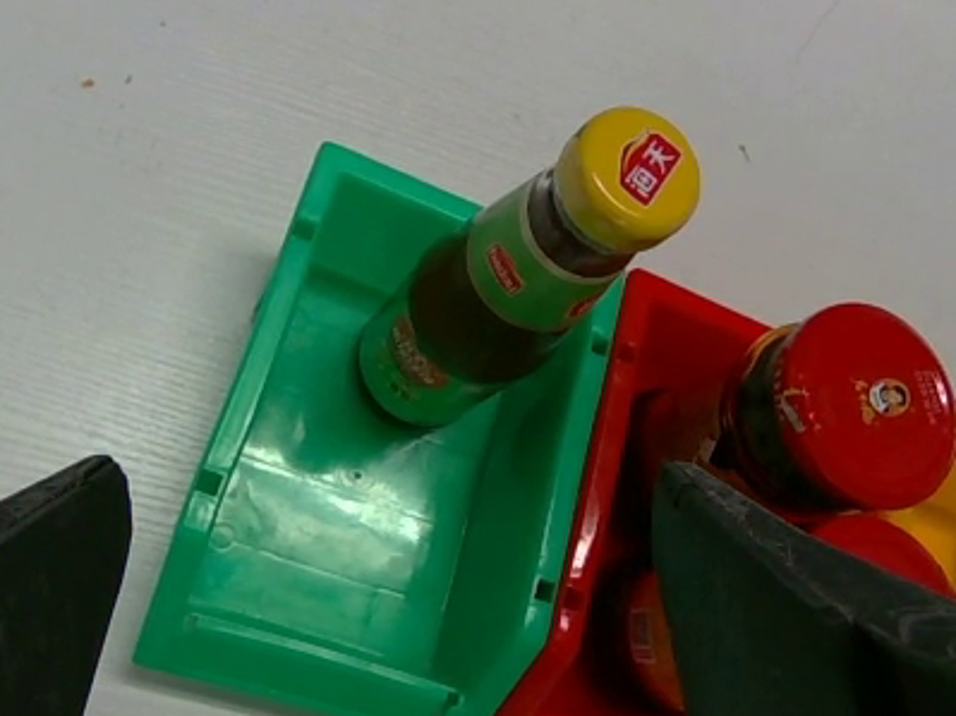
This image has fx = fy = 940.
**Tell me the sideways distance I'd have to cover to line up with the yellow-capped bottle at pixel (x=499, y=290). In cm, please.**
Right: 2.6 cm.

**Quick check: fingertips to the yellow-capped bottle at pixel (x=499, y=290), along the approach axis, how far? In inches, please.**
4.0 in.

